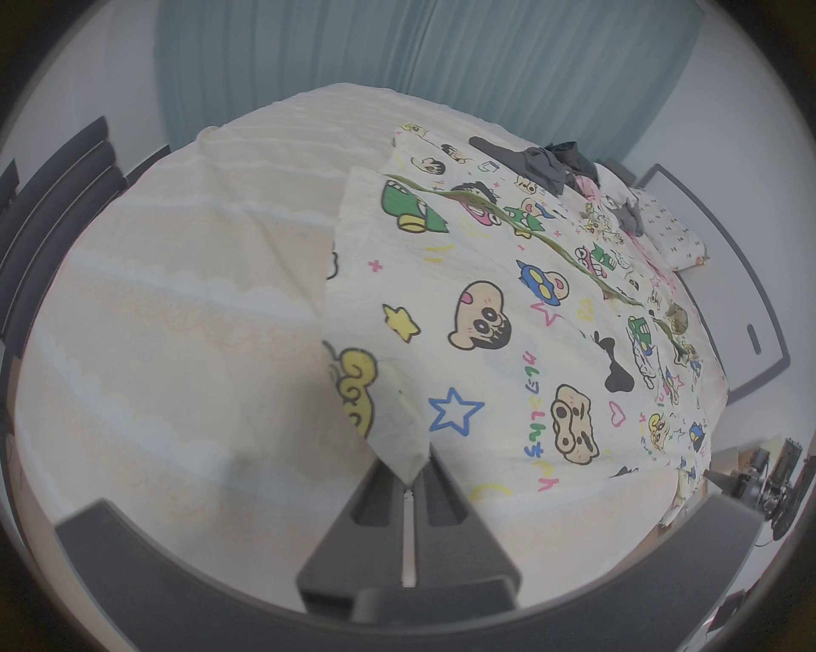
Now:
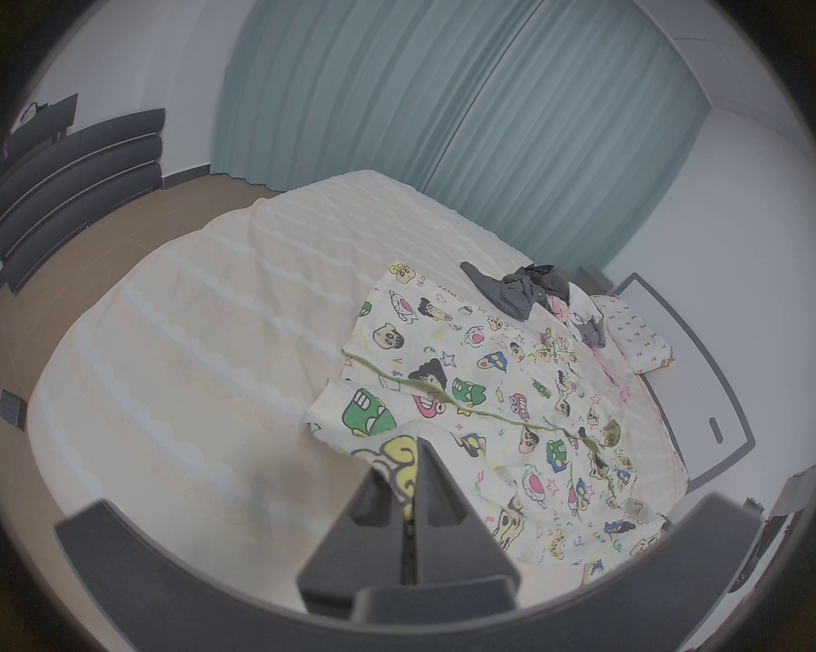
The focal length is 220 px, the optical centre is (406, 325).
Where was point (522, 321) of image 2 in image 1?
[556, 196]
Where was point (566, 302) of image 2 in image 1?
[596, 183]
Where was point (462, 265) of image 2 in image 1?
[471, 141]
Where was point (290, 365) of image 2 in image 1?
[254, 247]
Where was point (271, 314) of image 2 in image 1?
[227, 203]
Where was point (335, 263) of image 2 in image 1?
[310, 144]
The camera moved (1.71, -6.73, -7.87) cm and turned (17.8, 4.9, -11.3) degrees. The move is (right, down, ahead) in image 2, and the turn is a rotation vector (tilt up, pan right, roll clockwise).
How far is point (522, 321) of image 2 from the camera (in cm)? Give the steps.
Same point in image 1: (556, 196)
Lens distortion: too large to triangulate
Depth by eye ~ 51.0 cm
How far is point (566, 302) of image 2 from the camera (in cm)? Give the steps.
Same point in image 1: (596, 183)
Lens distortion: too large to triangulate
Depth by eye ~ 71.1 cm
